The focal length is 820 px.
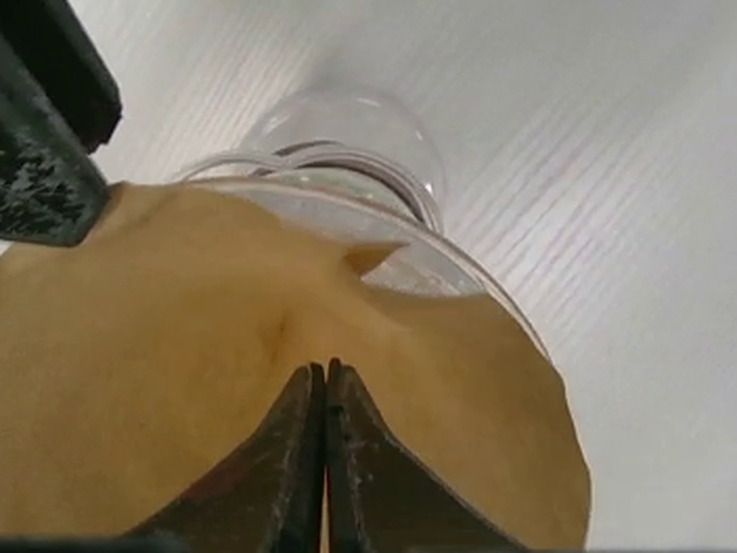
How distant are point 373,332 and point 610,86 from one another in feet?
0.743

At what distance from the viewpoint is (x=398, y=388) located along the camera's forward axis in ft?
0.428

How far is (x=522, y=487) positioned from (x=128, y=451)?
0.062 m

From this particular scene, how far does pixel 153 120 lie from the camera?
0.327m

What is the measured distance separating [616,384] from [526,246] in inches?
2.94

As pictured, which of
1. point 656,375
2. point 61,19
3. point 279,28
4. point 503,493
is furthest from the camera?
point 656,375

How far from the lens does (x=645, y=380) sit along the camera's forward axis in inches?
14.00

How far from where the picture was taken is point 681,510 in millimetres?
375

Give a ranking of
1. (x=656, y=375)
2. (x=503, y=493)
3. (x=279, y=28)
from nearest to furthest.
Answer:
(x=503, y=493), (x=279, y=28), (x=656, y=375)

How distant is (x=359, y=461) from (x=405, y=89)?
243 mm

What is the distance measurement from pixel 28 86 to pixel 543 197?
0.874 ft

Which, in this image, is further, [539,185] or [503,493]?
[539,185]

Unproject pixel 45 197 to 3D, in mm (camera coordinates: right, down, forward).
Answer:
(-40, -10, 100)

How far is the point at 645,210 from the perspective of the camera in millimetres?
332

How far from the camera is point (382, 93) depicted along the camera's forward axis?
32.1cm

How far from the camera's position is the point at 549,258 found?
0.340 metres

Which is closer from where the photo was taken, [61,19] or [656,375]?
[61,19]

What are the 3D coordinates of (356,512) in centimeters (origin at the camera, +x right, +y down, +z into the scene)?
(-0.1, 2.4, 8.3)

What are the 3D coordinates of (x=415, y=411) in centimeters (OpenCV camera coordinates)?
(0.7, 2.1, 13.1)

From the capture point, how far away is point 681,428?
1.189 feet

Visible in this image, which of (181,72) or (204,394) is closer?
(204,394)

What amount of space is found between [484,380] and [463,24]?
0.217m

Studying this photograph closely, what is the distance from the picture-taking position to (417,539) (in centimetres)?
7.4
